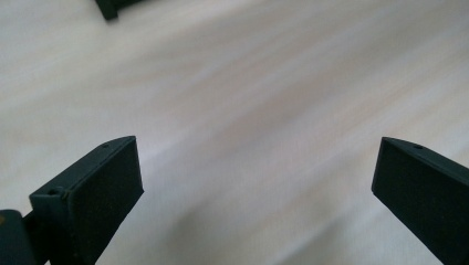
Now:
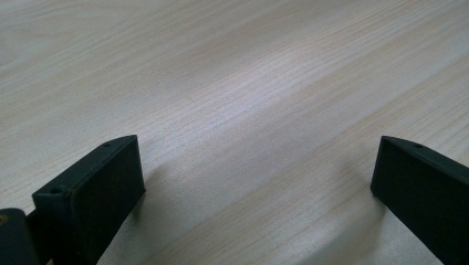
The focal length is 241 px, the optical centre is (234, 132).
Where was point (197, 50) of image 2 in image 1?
[182, 149]
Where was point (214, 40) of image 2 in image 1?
[199, 137]
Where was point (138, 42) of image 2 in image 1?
hidden
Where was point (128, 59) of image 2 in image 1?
hidden
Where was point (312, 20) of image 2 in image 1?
[298, 111]
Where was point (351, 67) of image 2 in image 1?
[337, 167]
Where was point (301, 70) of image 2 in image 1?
[286, 171]
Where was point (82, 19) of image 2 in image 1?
[73, 115]
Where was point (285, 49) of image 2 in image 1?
[271, 146]
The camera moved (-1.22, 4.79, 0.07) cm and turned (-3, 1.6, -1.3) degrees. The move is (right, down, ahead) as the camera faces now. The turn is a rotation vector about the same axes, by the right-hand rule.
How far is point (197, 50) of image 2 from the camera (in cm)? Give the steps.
In image 1: (182, 149)
Lens distortion: small
Corrected for the turn = (182, 149) rotated by (3, -1.6, 1.3) degrees = (175, 135)
Shift in y = 135 - 50 = 85 px
Pixels from centre = 135 - 132 = 3 px
Depth = (focal length * move down - pixels from centre * move ahead) / shift = (241 * 4.79 - 3 * 0.07) / 85 = (1154.39 - 0.21) / 85 = 1154.18 / 85 = 13.6 cm
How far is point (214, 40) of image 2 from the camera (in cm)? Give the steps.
In image 1: (199, 137)
Lens distortion: small
Corrected for the turn = (199, 137) rotated by (3, -1.6, 1.3) degrees = (192, 123)
Shift in y = 123 - 40 = 83 px
Pixels from centre = 123 - 132 = -9 px
Depth = (focal length * move down - pixels from centre * move ahead) / shift = (241 * 4.79 - (-9) * 0.07) / 83 = (1154.39 - (-0.63)) / 83 = 1155.02 / 83 = 13.9 cm
